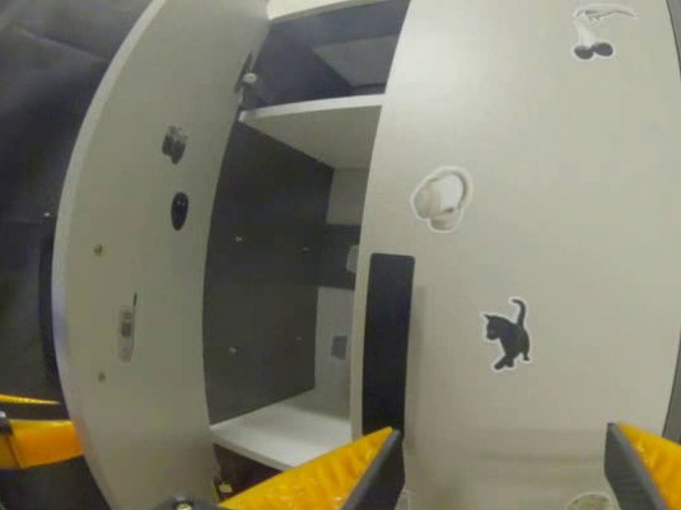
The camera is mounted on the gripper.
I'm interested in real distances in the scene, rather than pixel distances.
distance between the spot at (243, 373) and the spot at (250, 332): 71 mm.
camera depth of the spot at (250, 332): 598 mm.
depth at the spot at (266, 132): 555 mm.
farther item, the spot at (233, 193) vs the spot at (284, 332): The spot at (284, 332).
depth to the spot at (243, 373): 590 mm.
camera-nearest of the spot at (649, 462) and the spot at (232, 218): The spot at (649, 462).
